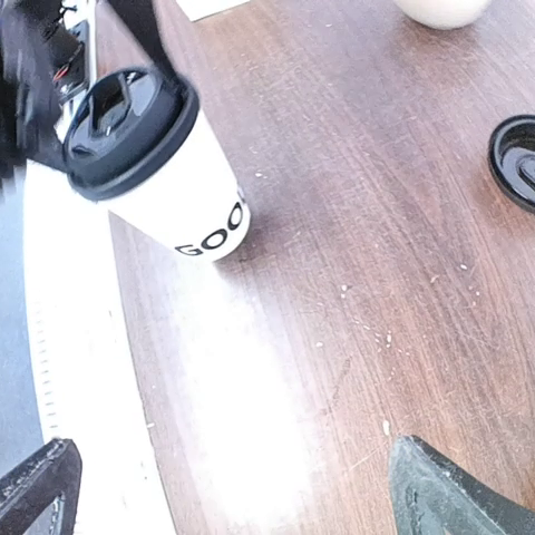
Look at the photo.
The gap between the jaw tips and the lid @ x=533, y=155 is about three hundred nine millimetres.
